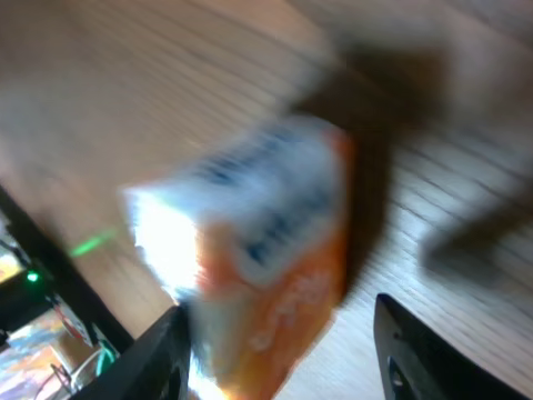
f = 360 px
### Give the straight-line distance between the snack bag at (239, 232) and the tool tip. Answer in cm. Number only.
3.5

